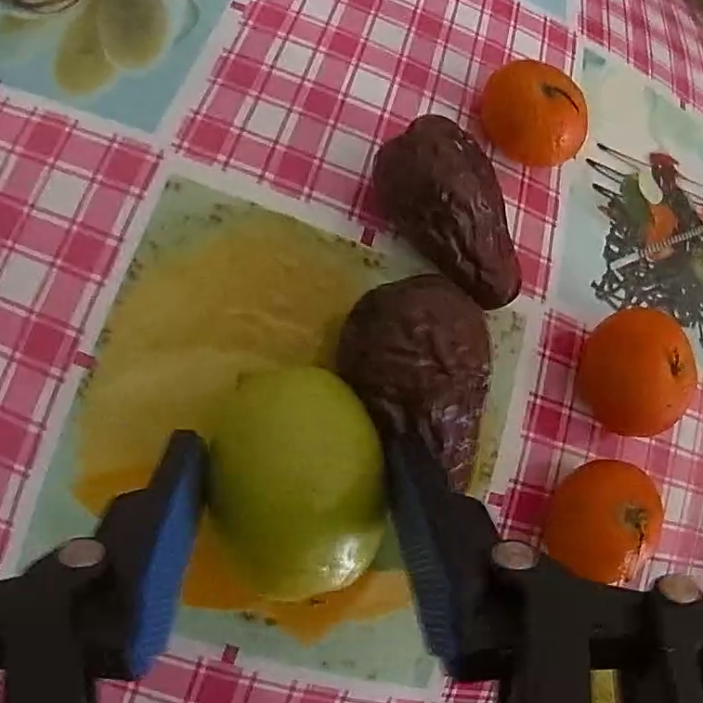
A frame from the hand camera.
Before the grasp: does the green fruit fit within a 3 in grip aperture? Answer: yes
How much distance separates the camera from the dark wrinkled avocado? Use inches. Tell me briefly. Answer: Roughly 4.8 in from the viewpoint.
i need the depth for the green fruit
Use inches. Tell me briefly. Answer: 4.2 in.
